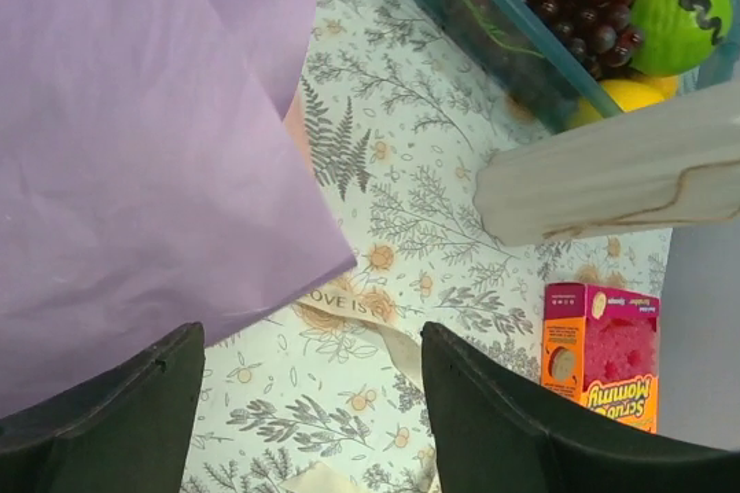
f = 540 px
Need the left-right offset of the cream ribbon located at [326, 488] wrt the fingertips. Measure in cm. Digits only. Positive means right.
0.8
Along the gripper's pointing direction, how far is the fingertip plane from the cream ribbon located at [326, 488]? Measure in cm. Digits only.
4.0
